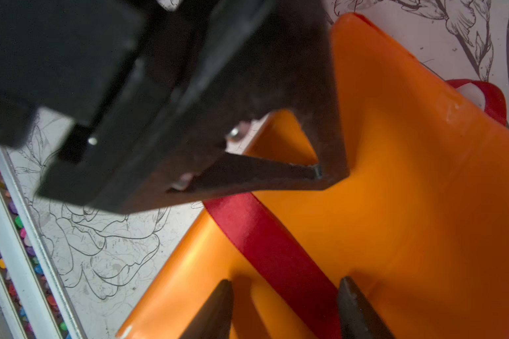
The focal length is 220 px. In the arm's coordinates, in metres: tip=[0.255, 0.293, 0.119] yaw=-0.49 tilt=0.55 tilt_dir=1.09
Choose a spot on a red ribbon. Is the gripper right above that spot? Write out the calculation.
Red ribbon: pixel (269, 245)
Where the gripper would land: (287, 292)
Offset right in the image ~ -0.008 m
Offset up in the image ~ 0.019 m
Image right, in the arm's axes = (cos(yaw), sin(yaw)) = (cos(-0.49), sin(-0.49)) = (0.882, -0.471)
Image up, in the arm's axes = (-sin(yaw), cos(yaw)) = (0.471, 0.882)
Move = offset right * image right + offset up * image up = -0.008 * (0.882, -0.471) + 0.019 * (0.471, 0.882) = (0.002, 0.021) m
New position = tip + move = (0.255, 0.293) + (0.002, 0.021) = (0.257, 0.314) m
Distance to move = sqrt(0.002**2 + 0.021**2) = 0.021 m
Lined up (within 0.02 m)? 0.021 >= 0.02, so no
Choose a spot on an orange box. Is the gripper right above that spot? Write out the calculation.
Orange box: pixel (436, 211)
Where the gripper would land: (287, 292)
Offset right in the image ~ 0.064 m
Offset up in the image ~ 0.032 m
Image right, in the arm's axes = (cos(yaw), sin(yaw)) = (cos(-0.49), sin(-0.49)) = (0.882, -0.471)
Image up, in the arm's axes = (-sin(yaw), cos(yaw)) = (0.471, 0.882)
Move = offset right * image right + offset up * image up = 0.064 * (0.882, -0.471) + 0.032 * (0.471, 0.882) = (0.072, -0.002) m
New position = tip + move = (0.255, 0.293) + (0.072, -0.002) = (0.327, 0.291) m
Distance to move = sqrt(0.072**2 + (-0.002)**2) = 0.072 m
Lined up (within 0.02 m)? 0.072 >= 0.02, so no
